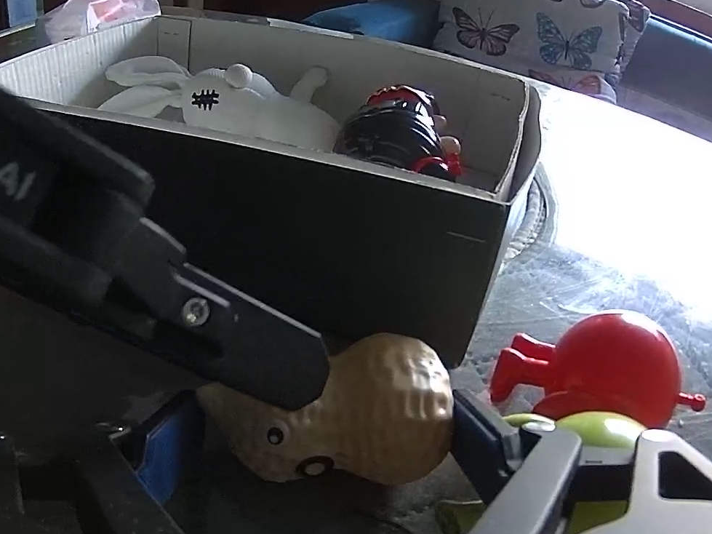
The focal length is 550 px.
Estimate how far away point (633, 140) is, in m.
0.451
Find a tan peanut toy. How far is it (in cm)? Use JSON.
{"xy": [367, 421], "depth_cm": 12.5}
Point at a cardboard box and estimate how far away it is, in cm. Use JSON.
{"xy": [324, 240], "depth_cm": 18.7}
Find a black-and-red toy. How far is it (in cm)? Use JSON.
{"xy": [397, 129], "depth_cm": 24.9}
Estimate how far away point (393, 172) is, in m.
0.168
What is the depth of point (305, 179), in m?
0.176
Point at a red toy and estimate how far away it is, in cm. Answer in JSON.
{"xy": [607, 362], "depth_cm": 15.3}
